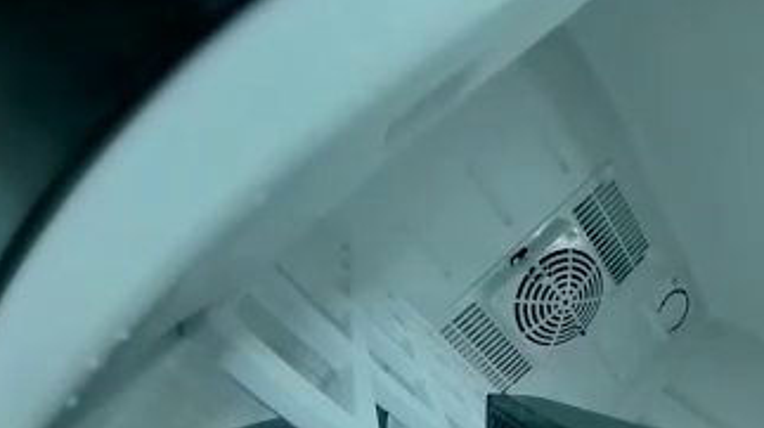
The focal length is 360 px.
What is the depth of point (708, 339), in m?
0.301
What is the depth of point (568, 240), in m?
0.261
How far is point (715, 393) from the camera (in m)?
0.260
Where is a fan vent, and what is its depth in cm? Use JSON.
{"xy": [606, 218], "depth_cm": 26.8}
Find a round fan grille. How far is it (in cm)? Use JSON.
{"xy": [559, 294], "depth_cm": 26.7}
